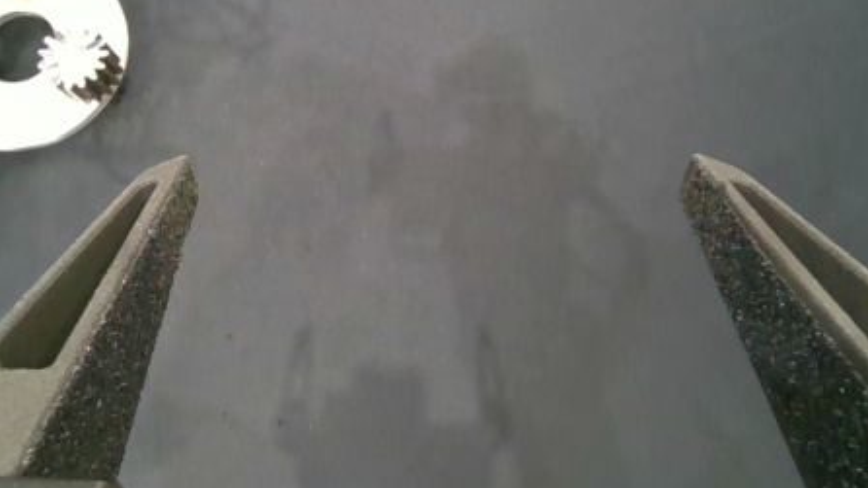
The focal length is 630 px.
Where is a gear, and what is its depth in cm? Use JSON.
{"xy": [80, 61], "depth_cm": 37.9}
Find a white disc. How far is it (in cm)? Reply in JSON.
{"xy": [28, 115], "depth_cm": 39.9}
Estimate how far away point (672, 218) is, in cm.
39.4
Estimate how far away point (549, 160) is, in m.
0.40
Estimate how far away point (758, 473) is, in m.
0.36
